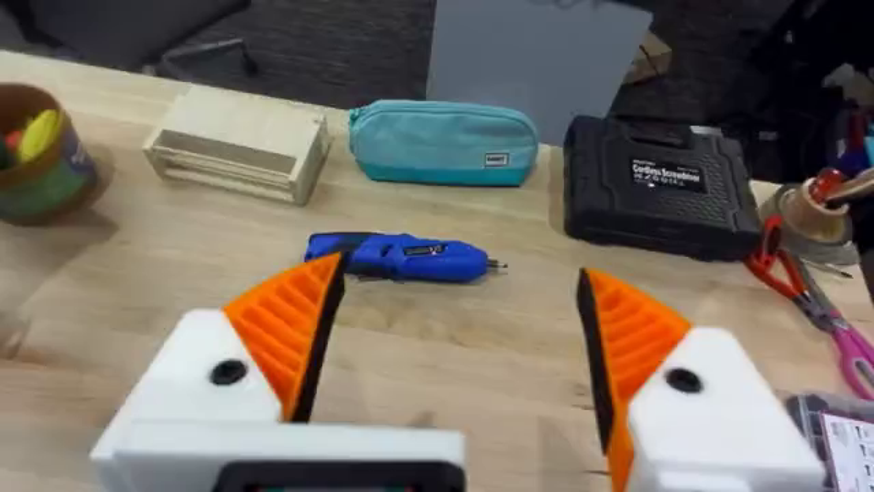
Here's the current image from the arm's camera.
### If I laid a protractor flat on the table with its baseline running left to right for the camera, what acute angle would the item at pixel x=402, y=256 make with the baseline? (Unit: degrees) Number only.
4

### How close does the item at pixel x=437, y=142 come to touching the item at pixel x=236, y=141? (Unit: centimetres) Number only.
3.2

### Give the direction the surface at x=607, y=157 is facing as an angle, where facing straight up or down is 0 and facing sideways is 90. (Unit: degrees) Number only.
2

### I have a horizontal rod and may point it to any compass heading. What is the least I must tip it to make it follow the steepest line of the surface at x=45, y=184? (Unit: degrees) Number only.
86

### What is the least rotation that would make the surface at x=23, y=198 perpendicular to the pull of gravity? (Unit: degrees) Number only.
87

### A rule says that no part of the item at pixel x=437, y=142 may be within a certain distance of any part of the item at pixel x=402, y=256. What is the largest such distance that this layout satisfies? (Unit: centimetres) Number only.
10.3

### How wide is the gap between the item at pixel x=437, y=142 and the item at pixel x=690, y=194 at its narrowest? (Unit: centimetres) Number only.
3.6

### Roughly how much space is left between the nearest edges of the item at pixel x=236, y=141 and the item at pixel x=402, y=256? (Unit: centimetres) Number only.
6.4

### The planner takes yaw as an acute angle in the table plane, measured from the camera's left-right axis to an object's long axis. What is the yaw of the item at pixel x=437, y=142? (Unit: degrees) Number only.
2

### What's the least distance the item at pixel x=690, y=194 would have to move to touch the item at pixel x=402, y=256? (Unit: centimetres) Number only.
10.3

